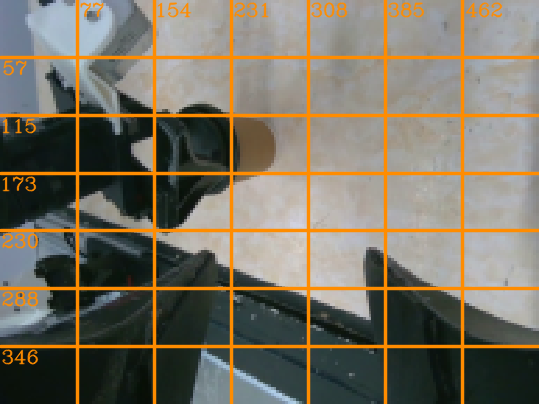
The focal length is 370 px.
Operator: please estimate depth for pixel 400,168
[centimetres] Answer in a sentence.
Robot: The photo places pixel 400,168 at a depth of 35 centimeters.
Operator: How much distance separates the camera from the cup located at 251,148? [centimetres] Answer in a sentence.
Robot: The distance from the camera to the cup located at 251,148 is 37 centimeters.
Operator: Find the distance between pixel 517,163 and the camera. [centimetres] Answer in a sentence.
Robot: Pixel 517,163 appears at a camera distance of 29 centimeters.
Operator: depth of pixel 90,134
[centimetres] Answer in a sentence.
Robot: The distance from the camera to pixel 90,134 is 24 centimeters.
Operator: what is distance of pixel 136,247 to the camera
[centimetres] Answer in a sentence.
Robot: The estimated depth of pixel 136,247 from the camera is 64 centimeters.
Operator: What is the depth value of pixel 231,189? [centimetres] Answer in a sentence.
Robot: From the lens, pixel 231,189 is about 48 centimeters away.
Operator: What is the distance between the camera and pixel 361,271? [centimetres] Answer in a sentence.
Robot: Pixel 361,271 has a depth from the camera of 40 centimeters.
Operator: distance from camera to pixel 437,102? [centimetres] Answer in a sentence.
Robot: Pixel 437,102 is at a depth of 32 centimeters.
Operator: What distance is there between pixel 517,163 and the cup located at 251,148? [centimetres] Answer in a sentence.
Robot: The estimated distance from the cup located at 251,148 to pixel 517,163 is 24 centimeters.
